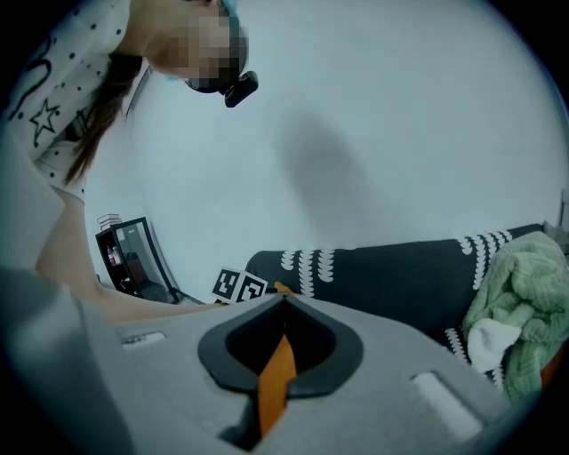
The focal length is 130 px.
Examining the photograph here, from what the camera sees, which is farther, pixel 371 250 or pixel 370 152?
pixel 371 250

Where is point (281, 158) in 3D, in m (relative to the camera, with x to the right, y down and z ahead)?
(-0.014, -0.229, 0.409)

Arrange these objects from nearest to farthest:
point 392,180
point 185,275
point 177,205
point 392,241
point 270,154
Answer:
1. point 392,180
2. point 392,241
3. point 270,154
4. point 177,205
5. point 185,275

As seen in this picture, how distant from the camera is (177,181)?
0.652 m

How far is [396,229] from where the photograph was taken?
0.336m

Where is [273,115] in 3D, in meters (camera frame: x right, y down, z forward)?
(-0.041, -0.377, 0.370)

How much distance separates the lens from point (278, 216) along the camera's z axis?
475 mm

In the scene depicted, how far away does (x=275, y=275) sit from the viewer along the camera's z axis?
480mm

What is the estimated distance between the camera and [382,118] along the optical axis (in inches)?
10.23

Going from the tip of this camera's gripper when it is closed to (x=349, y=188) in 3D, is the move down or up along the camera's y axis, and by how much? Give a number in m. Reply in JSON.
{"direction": "up", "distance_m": 0.169}

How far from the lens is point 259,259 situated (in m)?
0.533

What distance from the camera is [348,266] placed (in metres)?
0.373

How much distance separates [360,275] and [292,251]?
9.76 inches

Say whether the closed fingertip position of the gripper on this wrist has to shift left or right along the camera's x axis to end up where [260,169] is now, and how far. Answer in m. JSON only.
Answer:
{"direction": "left", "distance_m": 0.084}

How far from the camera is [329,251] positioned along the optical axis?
42.7 cm

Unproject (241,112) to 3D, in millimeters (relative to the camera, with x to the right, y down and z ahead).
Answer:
(-168, -442, 402)

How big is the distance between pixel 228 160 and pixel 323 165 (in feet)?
1.208

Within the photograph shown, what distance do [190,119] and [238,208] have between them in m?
0.571

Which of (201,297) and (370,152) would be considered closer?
(370,152)

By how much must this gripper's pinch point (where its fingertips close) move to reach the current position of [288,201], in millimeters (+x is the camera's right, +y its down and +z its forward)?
(16, -145, 338)

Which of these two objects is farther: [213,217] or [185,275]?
[185,275]

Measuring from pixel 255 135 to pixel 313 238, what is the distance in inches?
16.42

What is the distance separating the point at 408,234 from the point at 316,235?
0.295 meters

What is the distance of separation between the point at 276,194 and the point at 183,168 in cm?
59.4

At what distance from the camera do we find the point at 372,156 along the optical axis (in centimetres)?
30.9

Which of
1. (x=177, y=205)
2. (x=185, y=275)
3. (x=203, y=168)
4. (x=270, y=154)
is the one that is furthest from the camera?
(x=185, y=275)

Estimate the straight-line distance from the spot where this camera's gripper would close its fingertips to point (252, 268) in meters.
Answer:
0.471
